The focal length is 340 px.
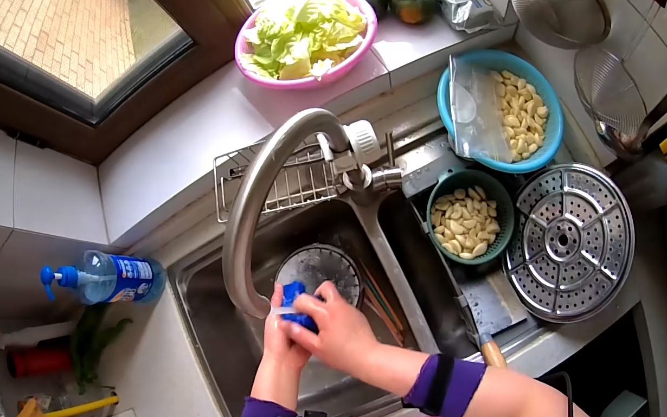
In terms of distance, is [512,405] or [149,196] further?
[149,196]

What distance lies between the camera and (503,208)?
1.885 feet

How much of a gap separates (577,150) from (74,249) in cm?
114.5

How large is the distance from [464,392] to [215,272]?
23.26 inches

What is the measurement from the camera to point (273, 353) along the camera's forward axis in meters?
0.426

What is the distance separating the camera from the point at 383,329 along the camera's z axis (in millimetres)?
713

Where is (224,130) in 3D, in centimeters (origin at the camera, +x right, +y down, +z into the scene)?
(-18.7, -14.0, 55.6)

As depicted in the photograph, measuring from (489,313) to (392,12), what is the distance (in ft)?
1.786

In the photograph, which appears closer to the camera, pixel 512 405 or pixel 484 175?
pixel 512 405

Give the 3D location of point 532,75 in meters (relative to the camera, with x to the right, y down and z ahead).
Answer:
(0.361, -0.251, 0.494)

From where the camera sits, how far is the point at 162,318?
1.962ft

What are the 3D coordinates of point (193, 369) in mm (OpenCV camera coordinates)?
(-277, 315, 564)

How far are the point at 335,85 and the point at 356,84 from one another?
1.31 inches

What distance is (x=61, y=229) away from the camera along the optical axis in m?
0.495

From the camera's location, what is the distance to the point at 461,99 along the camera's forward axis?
0.499 metres

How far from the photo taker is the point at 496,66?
1.722 feet

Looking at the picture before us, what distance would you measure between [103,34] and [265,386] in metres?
1.876

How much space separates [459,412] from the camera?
30.0cm

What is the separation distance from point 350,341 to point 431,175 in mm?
334

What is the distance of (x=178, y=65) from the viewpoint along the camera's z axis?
0.526 meters
